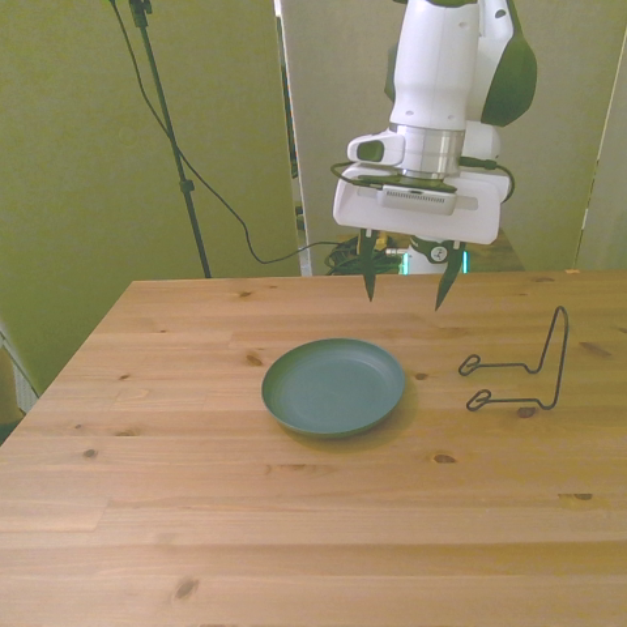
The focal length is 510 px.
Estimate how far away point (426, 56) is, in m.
0.52
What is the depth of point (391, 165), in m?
0.57
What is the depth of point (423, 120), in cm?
54.1
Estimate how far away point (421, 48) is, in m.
0.52
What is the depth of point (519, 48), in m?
0.59
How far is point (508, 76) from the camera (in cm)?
58.9
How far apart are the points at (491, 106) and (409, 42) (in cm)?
14.1
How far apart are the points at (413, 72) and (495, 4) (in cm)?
23.4
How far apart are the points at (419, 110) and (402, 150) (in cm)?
4.4
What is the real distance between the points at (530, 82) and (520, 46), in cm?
4.2
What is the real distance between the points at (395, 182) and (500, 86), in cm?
16.4
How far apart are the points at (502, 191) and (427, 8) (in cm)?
20.7
